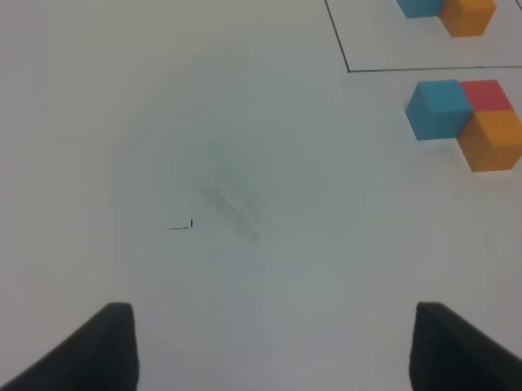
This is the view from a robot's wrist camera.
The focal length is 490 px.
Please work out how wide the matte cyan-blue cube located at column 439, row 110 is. 6.0 cm
